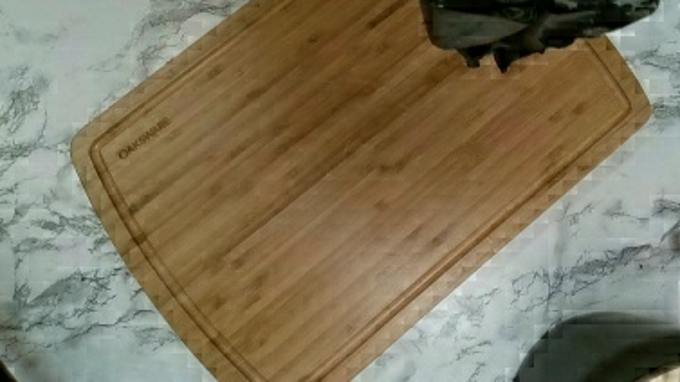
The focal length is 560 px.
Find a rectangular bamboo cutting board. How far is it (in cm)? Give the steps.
Pixel: (361, 184)
Edges: (240, 11), (467, 275)
Apparent size = sqrt((467 - 240)**2 + (275 - 11)**2) = 348 px
True size ~ 29.2 cm
Distance from the camera = focal length * true size / apparent size = 560 * 29.2 / 348 = 47.0 cm
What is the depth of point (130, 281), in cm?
44.7
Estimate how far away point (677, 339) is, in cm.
33.5
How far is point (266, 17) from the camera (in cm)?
47.7
